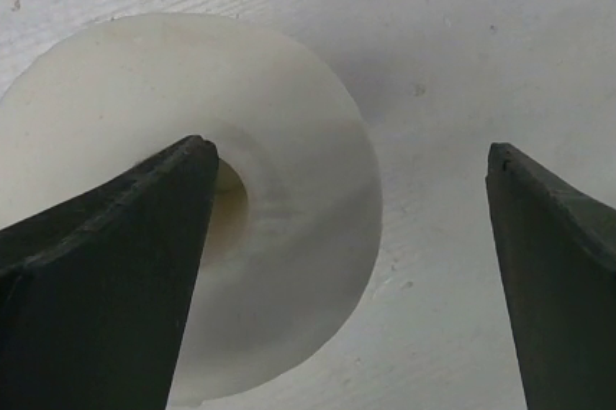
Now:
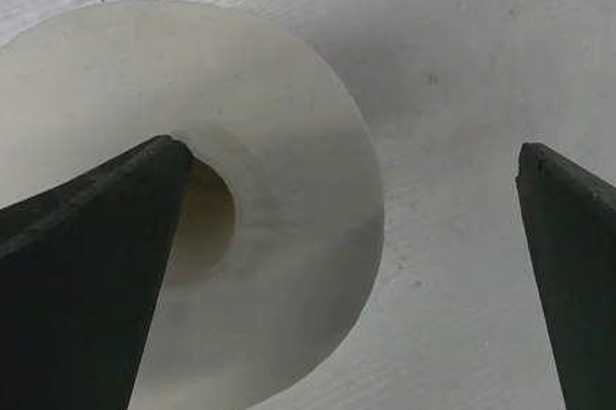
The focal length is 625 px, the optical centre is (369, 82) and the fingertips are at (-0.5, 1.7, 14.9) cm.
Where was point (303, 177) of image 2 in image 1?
[309, 170]
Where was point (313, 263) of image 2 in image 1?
[315, 248]
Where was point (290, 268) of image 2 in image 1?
[295, 253]
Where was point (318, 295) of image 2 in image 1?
[322, 278]
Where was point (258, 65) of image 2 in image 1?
[268, 70]
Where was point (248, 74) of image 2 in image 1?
[259, 78]
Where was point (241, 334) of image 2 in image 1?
[252, 315]
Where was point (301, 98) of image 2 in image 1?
[308, 99]
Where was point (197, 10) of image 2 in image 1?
[214, 21]
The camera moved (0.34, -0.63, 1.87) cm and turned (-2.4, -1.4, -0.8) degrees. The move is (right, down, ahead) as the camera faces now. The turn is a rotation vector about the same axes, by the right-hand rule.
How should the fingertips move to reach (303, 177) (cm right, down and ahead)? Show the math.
In image 1: (309, 170)
Lens distortion: small
Corrected for the turn = (309, 170) rotated by (2.4, 1.4, 0.8) degrees = (324, 143)
Shift in y = 143 − 177 = -34 px
Pixels from centre = 143 − 82 = 61 px
Depth = (focal length × move down − pixels from centre × move ahead) ÷ shift = (625 × (-0.63) − 61 × 1.87) ÷ (-34) = (-393.75 − 114.07) ÷ (-34) = -507.82 ÷ (-34) = 14.9 cm
Right of the camera = (x − centre x) × depth ÷ focal length = (303 − 369) × 14.9 ÷ 625 = -1.6 cm
Down from the camera = (y − centre y) × depth ÷ focal length = (177 − 82) × 14.9 ÷ 625 = 2.3 cm
Offset = (right, down, depth) − fingertips = (-1.6, 2.3, 14.9) − (-0.5, 1.7, 14.9) = (-1.1, 0.6, 0.0) cm
Would the fingertips close on that exact spot? yes
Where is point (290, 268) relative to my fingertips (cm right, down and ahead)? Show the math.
In image 1: (295, 253)
Lens distortion: small
Corrected for the turn = (295, 253) rotated by (2.4, 1.4, 0.8) degrees = (309, 224)
Shift in y = 224 − 268 = -44 px
Pixels from centre = 224 − 82 = 142 px
Depth = (focal length × move down − pixels from centre × move ahead) ÷ shift = (625 × (-0.63) − 142 × 1.87) ÷ (-44) = (-393.75 − 265.54) ÷ (-44) = -659.29 ÷ (-44) = 15.0 cm
Right of the camera = (x − centre x) × depth ÷ focal length = (290 − 369) × 15.0 ÷ 625 = -1.9 cm
Down from the camera = (y − centre y) × depth ÷ focal length = (268 − 82) × 15.0 ÷ 625 = 4.5 cm
Offset = (right, down, depth) − fingertips = (-1.9, 4.5, 15.0) − (-0.5, 1.7, 14.9) = (-1.4, 2.8, 0.1) cm
Would the fingertips close on that exact spot? no
